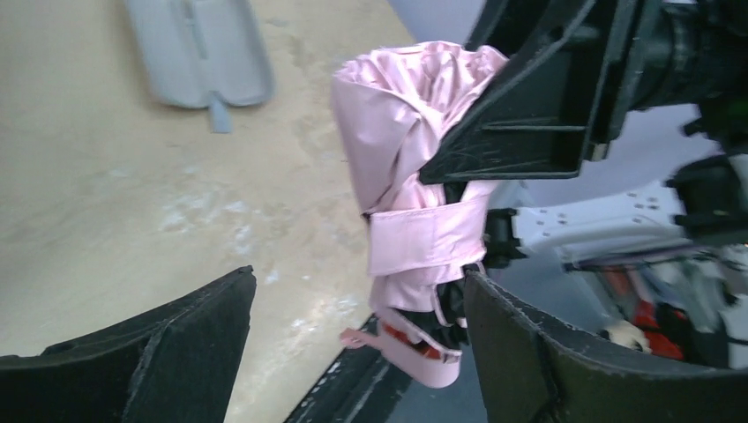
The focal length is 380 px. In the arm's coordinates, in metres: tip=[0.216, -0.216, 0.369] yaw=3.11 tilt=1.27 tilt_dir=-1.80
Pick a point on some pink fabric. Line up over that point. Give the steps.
Pink fabric: at (406, 90)
Going straight down, the gripper lands at: (200, 330)
Offset right in the picture ≈ -0.002 m
Offset up in the picture ≈ 0.065 m
Picture right, in the arm's axes = (cos(yaw), sin(yaw)) = (cos(3.11), sin(3.11)) = (-1.000, 0.032)
Picture up, in the arm's axes = (-sin(yaw), cos(yaw)) = (-0.032, -1.000)
Move = offset right × picture right + offset up × picture up = -0.002 × (-1.000, 0.032) + 0.065 × (-0.032, -1.000) = (0.000, -0.065) m
Goal = tip + move = (0.216, -0.216) + (0.000, -0.065) = (0.216, -0.281) m
Distance to move = √(0.000² + (-0.065)²) = 0.065 m
Lined up before moving (within 0.02 m)? 0.065 ≥ 0.02, so no
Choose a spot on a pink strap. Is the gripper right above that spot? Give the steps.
Pink strap: at (422, 238)
Going straight down, the gripper lands at: (200, 330)
Offset right in the picture ≈ 0.029 m
Offset up in the picture ≈ 0.020 m
Picture right, in the arm's axes = (cos(yaw), sin(yaw)) = (cos(3.11), sin(3.11)) = (-1.000, 0.032)
Picture up, in the arm's axes = (-sin(yaw), cos(yaw)) = (-0.032, -1.000)
Move = offset right × picture right + offset up × picture up = 0.029 × (-1.000, 0.032) + 0.020 × (-0.032, -1.000) = (-0.030, -0.019) m
Goal = tip + move = (0.216, -0.216) + (-0.030, -0.019) = (0.186, -0.235) m
Distance to move = √((-0.030)² + (-0.019)²) = 0.036 m
Lined up (within 0.02 m)? 0.036 ≥ 0.02, so no
